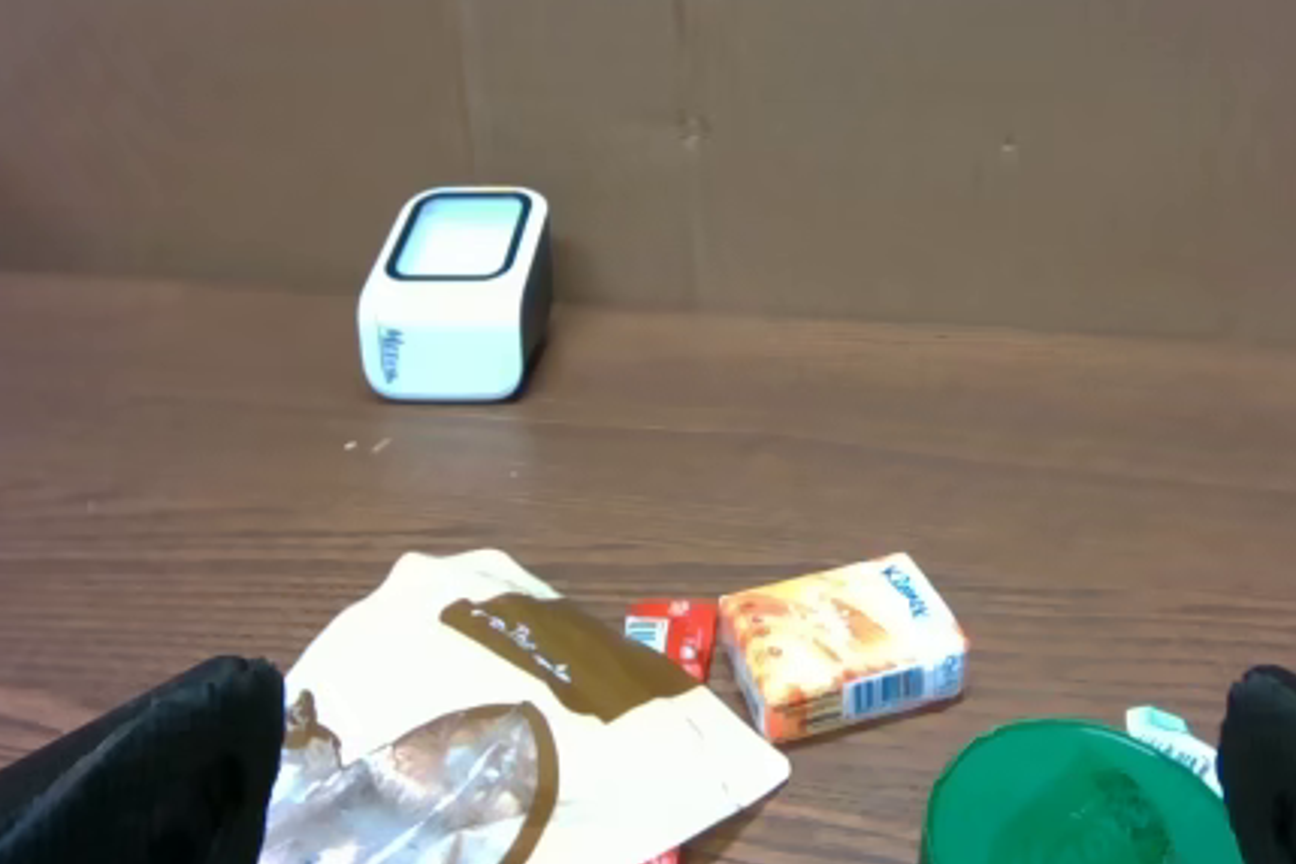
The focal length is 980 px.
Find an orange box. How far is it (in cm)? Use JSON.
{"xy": [841, 638], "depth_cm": 33.0}
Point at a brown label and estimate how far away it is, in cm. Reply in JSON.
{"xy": [605, 675], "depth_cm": 31.6}
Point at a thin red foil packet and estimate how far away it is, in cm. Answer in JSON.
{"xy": [675, 623], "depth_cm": 36.6}
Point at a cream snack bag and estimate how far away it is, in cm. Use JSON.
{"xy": [512, 753], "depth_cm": 27.9}
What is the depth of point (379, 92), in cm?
64.1
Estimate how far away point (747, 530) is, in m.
0.43
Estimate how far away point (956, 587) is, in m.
0.39
